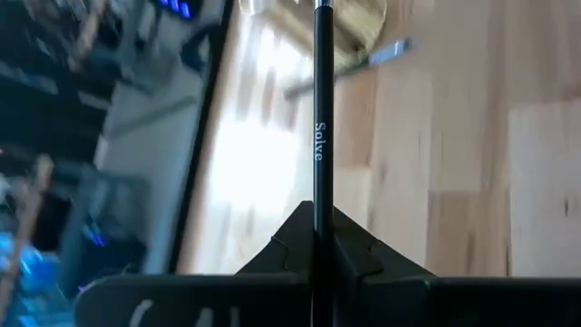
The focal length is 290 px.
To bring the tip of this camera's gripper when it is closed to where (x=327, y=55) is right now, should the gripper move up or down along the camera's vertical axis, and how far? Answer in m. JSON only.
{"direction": "up", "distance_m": 0.051}

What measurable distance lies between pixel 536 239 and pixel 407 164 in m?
0.083

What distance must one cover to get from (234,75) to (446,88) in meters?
0.303

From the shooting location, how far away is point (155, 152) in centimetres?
260.8

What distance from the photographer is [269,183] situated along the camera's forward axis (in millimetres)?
308

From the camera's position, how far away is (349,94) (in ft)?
0.865

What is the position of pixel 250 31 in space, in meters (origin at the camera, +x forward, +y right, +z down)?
(0.430, -0.062, -0.197)

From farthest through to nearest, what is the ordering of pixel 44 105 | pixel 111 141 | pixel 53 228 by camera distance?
pixel 111 141 > pixel 44 105 > pixel 53 228

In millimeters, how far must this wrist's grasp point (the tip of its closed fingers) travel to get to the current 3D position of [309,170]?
165

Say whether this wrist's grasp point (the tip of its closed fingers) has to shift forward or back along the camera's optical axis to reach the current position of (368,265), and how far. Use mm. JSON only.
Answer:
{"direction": "back", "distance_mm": 47}

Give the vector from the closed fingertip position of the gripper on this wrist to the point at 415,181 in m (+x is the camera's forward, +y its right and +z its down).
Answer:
(0.091, 0.074, -0.009)

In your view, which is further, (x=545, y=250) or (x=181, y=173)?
(x=181, y=173)

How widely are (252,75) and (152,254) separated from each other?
2.269 m

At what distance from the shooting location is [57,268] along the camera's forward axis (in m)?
2.367

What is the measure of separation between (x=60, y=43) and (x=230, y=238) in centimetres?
336.8

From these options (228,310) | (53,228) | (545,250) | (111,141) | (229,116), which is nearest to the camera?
(228,310)

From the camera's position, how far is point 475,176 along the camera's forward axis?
176 millimetres

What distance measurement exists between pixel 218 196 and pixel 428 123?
0.261 metres

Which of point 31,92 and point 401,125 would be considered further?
point 31,92

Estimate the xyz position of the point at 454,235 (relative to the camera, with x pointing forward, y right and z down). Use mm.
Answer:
(175, 97, 42)

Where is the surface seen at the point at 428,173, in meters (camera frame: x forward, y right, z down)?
(0.196, 0.091, 0.005)

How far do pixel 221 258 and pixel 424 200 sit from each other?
0.233m

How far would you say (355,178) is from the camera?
0.236 meters

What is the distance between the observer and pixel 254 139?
13.70 inches

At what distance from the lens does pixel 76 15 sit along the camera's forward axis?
2.755 meters

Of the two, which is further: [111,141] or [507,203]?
[111,141]

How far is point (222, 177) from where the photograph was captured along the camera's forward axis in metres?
0.375
